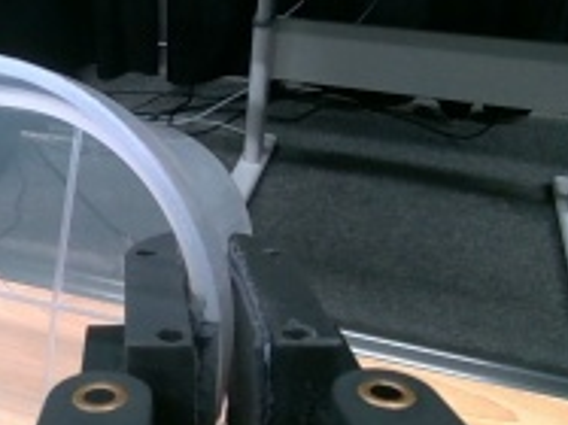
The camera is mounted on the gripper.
[request] I'm trying to figure out if the surface at (x=168, y=344) or the surface at (x=290, y=162) is closer to the camera. Which? Use a full sentence.
[reply] In the comparison between the surface at (x=168, y=344) and the surface at (x=290, y=162), the closer to the camera is the surface at (x=168, y=344).
[request] Report the depth value at the surface at (x=10, y=53). Give it in meters. Use a full sentence.
[reply] Looking through the camera, the surface at (x=10, y=53) is about 1.6 meters away.
[request] Camera-to-surface at (x=344, y=207) range in meters? Use a full sentence.
[reply] The distance between the lens and the surface at (x=344, y=207) is 1.7 meters.
